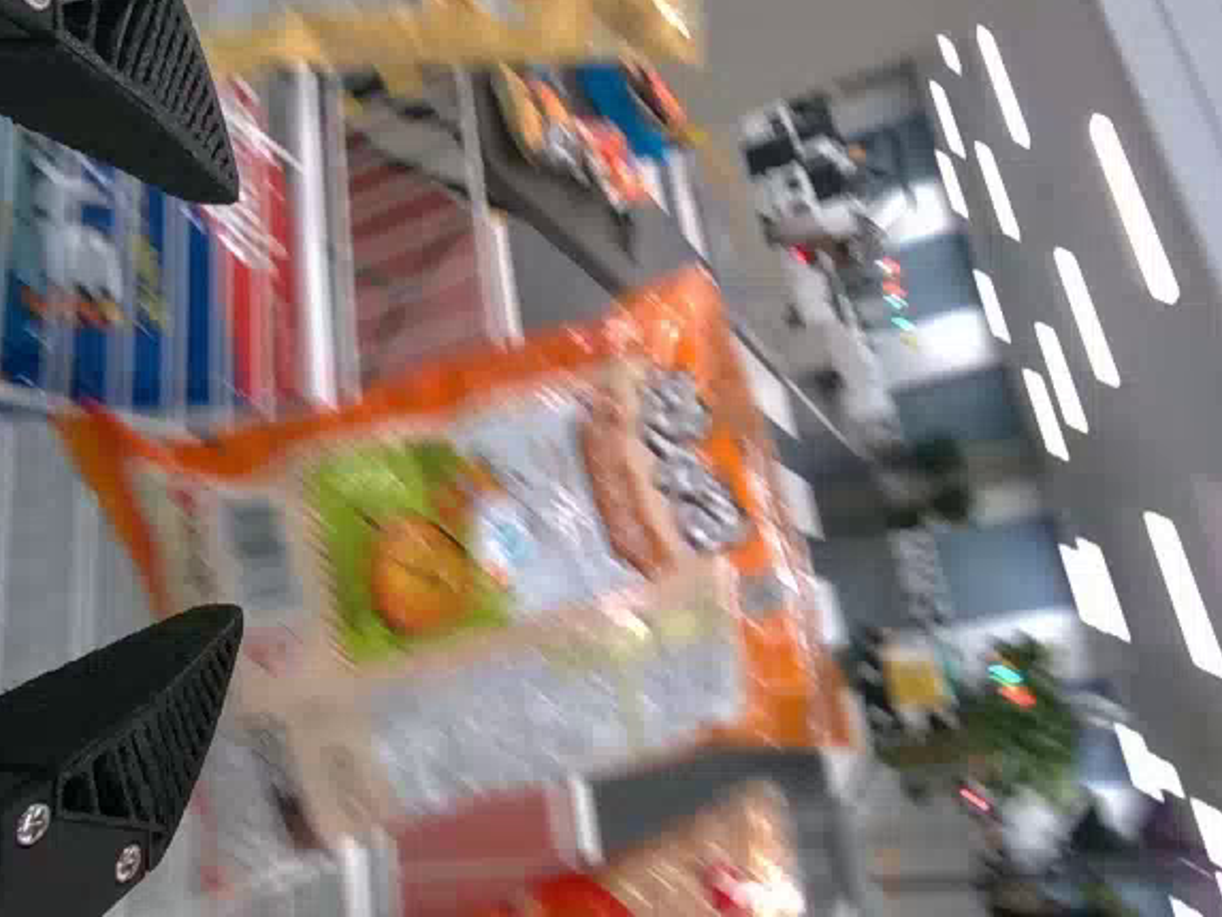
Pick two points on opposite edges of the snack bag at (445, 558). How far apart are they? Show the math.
Real size ≈ 12.5 cm
Edge pixels: (404, 380), (500, 789)
Size in the image = sqrt((500 - 404)^2 + (789 - 380)^2) = 420 px
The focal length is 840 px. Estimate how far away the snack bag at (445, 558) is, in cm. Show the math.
Depth = focal length * real size / size in the image = 840 * 12.5 / 420 = 25.0 cm
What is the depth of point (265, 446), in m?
0.273
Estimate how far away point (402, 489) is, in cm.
25.6
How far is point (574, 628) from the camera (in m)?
0.240
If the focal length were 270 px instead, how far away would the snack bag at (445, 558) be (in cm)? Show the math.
Depth = focal length * real size / size in the image = 270 * 12.5 / 420 = 8.0 cm
